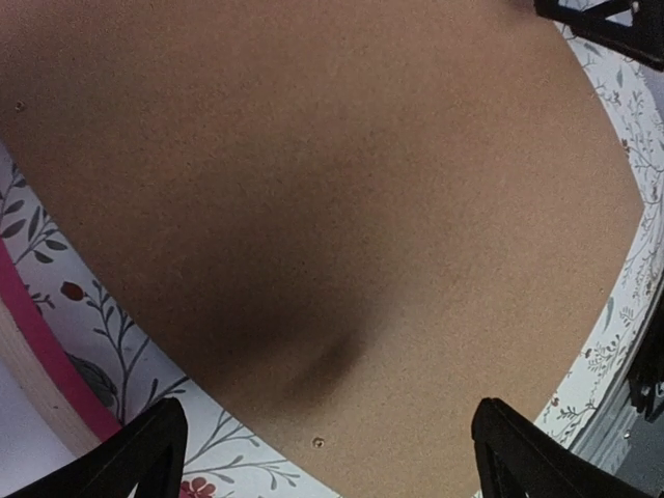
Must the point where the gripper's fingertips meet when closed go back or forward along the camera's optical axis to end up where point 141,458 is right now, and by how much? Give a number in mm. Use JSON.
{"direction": "back", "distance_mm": 27}

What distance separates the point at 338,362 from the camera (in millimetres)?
133

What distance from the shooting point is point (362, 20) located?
13.9cm

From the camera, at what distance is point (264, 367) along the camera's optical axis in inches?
4.86

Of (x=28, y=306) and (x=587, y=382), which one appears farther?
(x=587, y=382)

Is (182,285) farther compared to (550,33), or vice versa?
(550,33)

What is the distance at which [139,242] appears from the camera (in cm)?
11.0

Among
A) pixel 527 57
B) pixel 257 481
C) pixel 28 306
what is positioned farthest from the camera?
pixel 527 57

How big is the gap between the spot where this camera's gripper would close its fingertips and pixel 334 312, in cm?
4.6

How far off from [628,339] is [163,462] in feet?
1.073

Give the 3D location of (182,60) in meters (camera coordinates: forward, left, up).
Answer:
(0.115, 0.056, 0.070)

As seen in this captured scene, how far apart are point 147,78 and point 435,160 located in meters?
0.123

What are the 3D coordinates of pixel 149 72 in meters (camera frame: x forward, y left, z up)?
(0.111, 0.067, 0.065)

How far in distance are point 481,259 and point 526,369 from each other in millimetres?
74

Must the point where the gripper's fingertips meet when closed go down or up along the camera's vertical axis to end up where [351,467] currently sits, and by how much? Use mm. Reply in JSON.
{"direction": "down", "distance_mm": 47}

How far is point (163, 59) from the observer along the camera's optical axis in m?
0.112

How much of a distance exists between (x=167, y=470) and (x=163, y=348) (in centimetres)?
4.5

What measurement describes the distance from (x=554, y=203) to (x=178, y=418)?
209 millimetres

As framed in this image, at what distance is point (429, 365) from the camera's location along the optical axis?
0.481 ft

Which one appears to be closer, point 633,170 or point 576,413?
point 576,413

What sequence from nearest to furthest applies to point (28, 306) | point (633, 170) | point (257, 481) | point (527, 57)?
1. point (28, 306)
2. point (257, 481)
3. point (527, 57)
4. point (633, 170)

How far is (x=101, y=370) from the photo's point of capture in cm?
10.6

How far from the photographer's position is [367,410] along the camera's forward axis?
0.137 m

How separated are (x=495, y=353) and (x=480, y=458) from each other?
0.084 metres

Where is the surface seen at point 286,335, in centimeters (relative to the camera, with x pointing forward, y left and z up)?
(12.6, 1.5, -3.4)

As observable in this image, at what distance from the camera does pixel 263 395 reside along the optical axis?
12.3 centimetres

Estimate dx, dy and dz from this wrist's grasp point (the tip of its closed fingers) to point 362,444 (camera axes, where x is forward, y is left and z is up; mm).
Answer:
(43, -14, -35)
